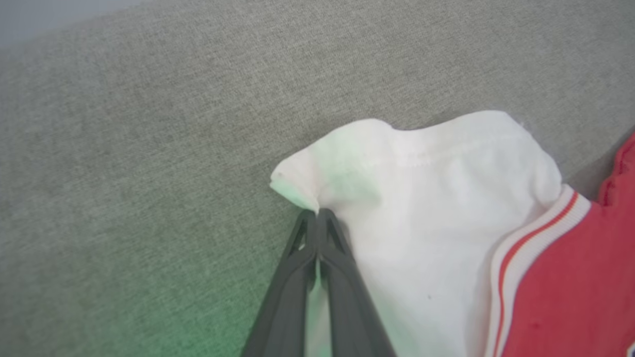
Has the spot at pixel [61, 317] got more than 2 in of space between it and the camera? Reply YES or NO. YES
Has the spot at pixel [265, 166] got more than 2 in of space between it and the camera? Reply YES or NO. YES
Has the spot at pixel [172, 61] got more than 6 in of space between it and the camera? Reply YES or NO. NO
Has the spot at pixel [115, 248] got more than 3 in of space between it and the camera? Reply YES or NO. YES
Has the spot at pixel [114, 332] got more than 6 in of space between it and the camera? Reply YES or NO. NO
